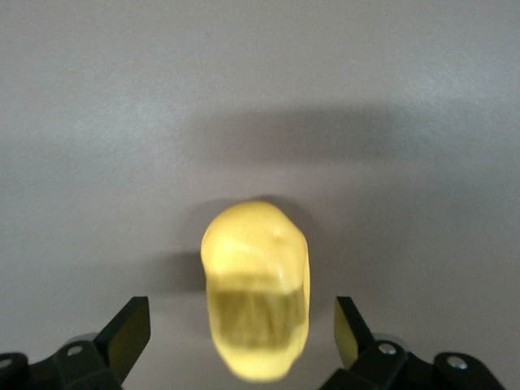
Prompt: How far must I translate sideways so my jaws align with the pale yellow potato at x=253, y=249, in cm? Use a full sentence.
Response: Laterally, the pale yellow potato at x=253, y=249 lies away from the gripper tips by 0.6 cm right.

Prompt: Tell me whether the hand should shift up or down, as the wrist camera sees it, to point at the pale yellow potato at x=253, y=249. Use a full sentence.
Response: To point right at the pale yellow potato at x=253, y=249, the image-frame shift for the gripper is up.

